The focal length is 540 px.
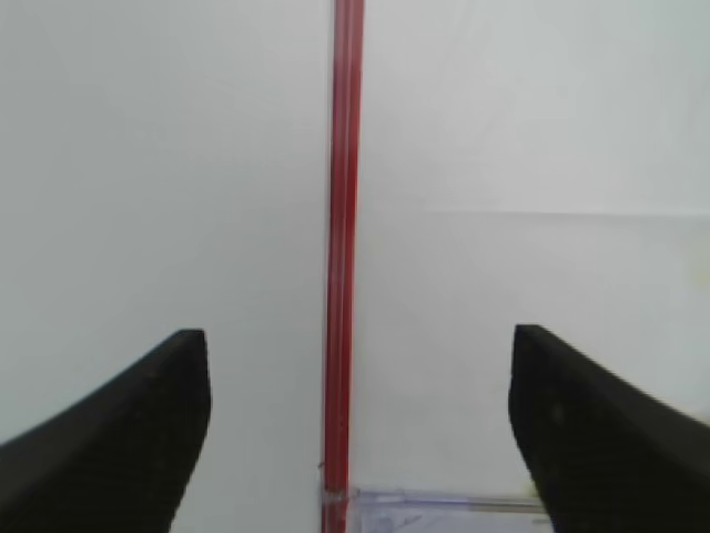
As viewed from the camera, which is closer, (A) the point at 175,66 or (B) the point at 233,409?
(A) the point at 175,66

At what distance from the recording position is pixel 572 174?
0.688 feet

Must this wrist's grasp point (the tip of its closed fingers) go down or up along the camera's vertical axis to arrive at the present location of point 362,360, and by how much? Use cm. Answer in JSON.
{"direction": "down", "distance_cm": 2.3}

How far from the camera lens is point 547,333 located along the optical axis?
11.3 centimetres

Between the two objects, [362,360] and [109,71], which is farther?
[362,360]

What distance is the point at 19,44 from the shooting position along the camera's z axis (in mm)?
206

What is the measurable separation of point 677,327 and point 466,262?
0.296ft

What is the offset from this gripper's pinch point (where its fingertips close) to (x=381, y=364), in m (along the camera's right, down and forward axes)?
(0.010, 0.025, 0.112)

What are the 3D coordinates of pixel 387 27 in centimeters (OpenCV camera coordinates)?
(1.1, -7.8, 19.9)

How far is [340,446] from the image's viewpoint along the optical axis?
9.63 inches

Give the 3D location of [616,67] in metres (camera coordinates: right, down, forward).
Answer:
(0.095, -0.063, 0.199)

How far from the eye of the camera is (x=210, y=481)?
9.92 inches

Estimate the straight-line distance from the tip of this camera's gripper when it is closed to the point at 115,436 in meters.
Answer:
0.055

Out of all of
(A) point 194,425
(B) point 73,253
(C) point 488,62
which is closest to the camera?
(A) point 194,425

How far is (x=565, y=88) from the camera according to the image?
202 millimetres

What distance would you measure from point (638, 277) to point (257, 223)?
0.154m

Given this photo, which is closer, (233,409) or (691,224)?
(691,224)

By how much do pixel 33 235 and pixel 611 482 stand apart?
227mm

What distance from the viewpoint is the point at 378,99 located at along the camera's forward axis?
0.674 feet

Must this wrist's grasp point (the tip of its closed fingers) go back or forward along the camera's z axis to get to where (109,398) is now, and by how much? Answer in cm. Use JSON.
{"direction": "back", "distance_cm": 3.4}

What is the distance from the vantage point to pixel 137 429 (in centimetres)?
8.6

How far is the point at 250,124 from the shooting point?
21.0cm

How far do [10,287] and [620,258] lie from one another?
0.826 feet

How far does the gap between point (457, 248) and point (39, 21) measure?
180 millimetres

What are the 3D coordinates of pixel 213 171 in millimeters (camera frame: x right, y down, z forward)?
(-56, -28, 215)

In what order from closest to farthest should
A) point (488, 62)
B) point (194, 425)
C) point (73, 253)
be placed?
point (194, 425) < point (488, 62) < point (73, 253)
